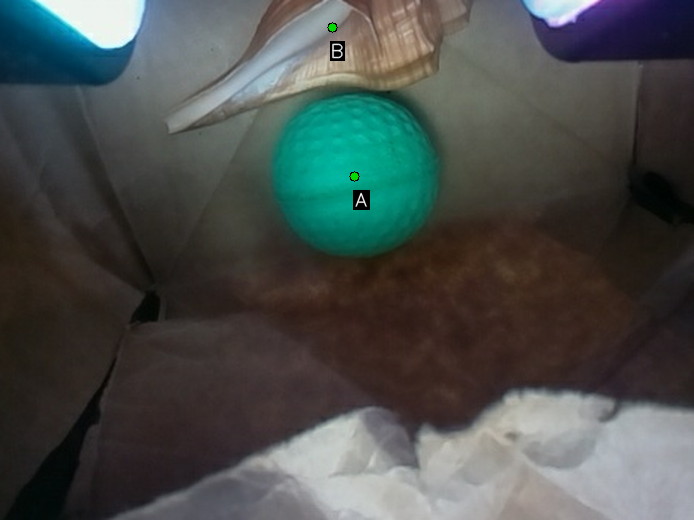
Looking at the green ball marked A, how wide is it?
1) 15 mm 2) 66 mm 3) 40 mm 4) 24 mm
3

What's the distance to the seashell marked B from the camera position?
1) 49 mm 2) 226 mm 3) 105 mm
3

